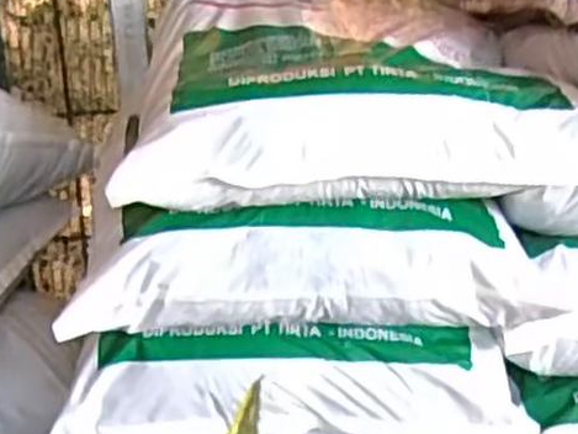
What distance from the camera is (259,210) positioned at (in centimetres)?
62.8

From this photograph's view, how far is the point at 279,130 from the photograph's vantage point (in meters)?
0.593

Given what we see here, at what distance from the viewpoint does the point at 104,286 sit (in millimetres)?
611

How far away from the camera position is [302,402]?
2.130 ft

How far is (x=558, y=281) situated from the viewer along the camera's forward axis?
0.669 metres

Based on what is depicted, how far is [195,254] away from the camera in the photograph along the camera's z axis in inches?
24.30

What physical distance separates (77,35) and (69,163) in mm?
145

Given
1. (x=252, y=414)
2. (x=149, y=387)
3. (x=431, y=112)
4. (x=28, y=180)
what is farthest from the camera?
(x=28, y=180)

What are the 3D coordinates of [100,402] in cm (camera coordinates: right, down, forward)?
(-13.7, 13.5, 66.3)

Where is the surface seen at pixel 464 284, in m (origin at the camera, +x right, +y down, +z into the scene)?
(0.125, 0.048, 0.628)

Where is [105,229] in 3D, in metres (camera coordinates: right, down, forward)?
(-0.132, 0.009, 0.656)

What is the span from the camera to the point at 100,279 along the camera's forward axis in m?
0.610

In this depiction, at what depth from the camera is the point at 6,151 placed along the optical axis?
81.0cm

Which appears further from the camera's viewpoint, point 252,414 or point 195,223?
point 195,223

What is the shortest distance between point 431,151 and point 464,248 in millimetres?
75

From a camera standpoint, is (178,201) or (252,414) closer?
(252,414)

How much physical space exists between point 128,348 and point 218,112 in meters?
0.192

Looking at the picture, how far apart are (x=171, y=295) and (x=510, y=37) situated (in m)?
0.417

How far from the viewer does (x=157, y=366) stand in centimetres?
65.4

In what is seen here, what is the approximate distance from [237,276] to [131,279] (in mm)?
71

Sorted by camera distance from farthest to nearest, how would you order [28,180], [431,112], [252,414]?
1. [28,180]
2. [431,112]
3. [252,414]

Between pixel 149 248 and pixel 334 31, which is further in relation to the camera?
pixel 334 31

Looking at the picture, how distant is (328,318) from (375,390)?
67mm
